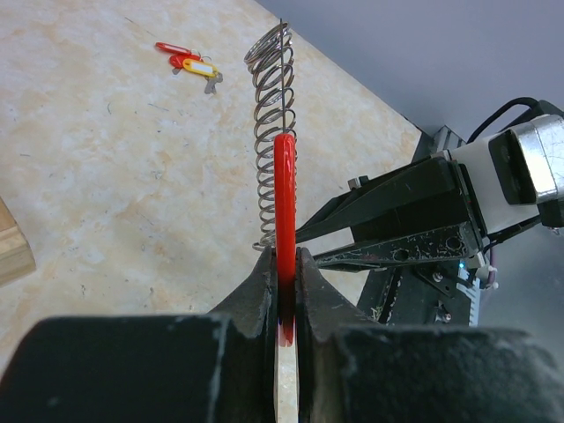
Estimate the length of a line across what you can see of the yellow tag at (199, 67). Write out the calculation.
Physical size ~ 4.8 cm
Opposite edges: (182, 63), (217, 72)
Size in pixels = sqrt((217 - 182)**2 + (72 - 63)**2) = 36 px
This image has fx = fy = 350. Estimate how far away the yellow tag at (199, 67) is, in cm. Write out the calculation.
Distance from the camera = focal length * physical size / size in pixels = 350 * 4.8 / 36 = 46.7 cm
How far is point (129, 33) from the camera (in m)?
0.461
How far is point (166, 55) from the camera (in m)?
0.471
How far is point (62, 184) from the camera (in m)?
0.319
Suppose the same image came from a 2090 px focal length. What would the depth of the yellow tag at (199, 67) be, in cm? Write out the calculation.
Distance from the camera = focal length * physical size / size in pixels = 2090 * 4.8 / 36 = 278.7 cm
